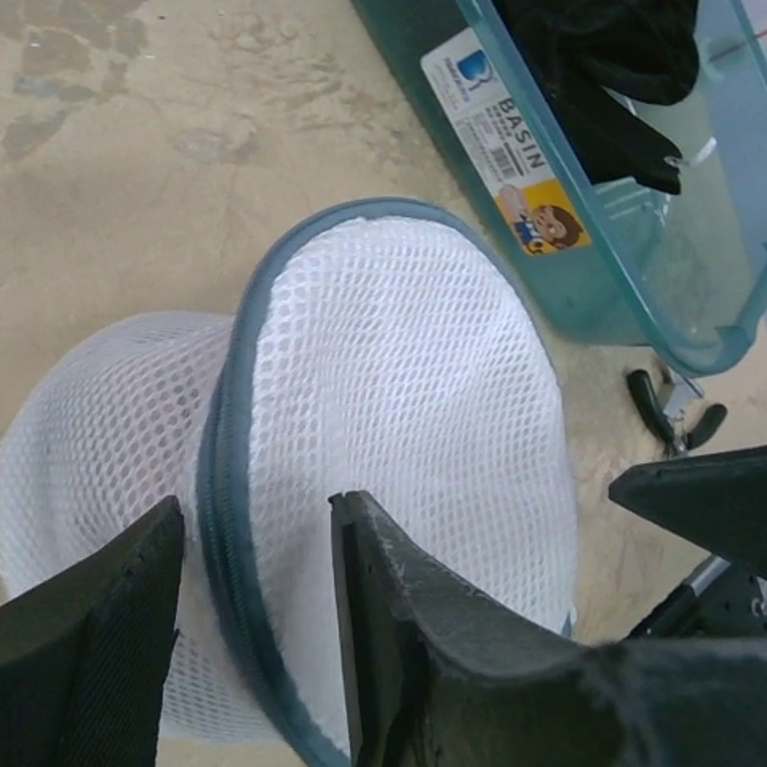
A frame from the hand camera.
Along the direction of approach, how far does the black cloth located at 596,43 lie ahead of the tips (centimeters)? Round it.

That'd be 35 centimeters.

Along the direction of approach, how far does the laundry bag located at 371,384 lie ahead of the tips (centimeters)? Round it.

That'd be 4 centimeters.

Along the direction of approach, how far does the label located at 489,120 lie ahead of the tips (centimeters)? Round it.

That'd be 26 centimeters.

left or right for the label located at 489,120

I'm going with right.

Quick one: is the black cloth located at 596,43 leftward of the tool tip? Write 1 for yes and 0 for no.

0

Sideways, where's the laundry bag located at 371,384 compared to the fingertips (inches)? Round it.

1 inch to the right.

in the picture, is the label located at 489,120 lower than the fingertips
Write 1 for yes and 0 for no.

0.

